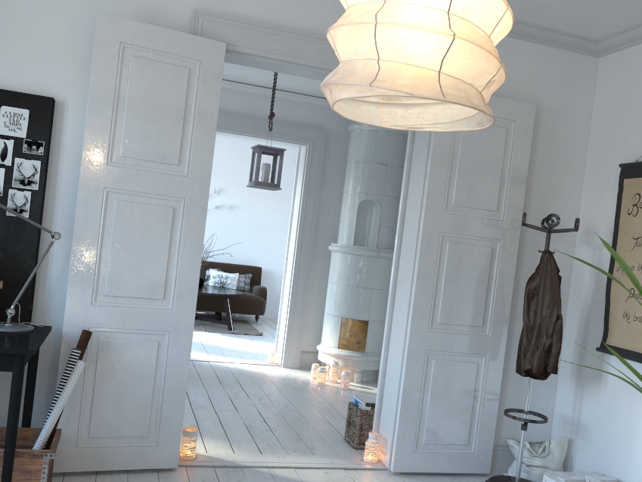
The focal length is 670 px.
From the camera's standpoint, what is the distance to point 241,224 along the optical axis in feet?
35.5

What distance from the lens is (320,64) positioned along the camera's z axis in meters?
3.84

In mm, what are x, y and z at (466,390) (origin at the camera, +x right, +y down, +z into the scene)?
(896, 920, 4109)

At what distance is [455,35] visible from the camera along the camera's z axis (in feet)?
3.57

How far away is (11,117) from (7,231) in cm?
57

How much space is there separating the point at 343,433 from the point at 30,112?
293 cm

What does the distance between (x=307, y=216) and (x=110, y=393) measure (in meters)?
3.76

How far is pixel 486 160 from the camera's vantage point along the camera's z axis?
410cm

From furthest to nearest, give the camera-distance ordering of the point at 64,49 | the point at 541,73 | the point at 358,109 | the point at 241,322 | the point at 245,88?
the point at 241,322 → the point at 245,88 → the point at 541,73 → the point at 64,49 → the point at 358,109

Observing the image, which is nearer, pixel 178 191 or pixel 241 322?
pixel 178 191

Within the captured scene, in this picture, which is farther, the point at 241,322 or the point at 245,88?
the point at 241,322

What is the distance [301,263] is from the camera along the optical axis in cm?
696

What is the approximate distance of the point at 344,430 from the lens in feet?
15.9

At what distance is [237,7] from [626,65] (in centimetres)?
238

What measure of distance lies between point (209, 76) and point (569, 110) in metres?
2.32

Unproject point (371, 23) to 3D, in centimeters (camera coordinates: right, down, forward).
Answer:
(8, -36, 111)

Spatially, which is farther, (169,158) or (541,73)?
(541,73)

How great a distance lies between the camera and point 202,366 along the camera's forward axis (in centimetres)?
652

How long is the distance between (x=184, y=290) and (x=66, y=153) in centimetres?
94

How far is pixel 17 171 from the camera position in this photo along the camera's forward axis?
3.40m

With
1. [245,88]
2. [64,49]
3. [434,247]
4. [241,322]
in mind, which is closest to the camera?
[64,49]

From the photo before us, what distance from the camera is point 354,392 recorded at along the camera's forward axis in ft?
20.2

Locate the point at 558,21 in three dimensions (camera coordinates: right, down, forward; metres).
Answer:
(1.42, -1.31, 4.04)
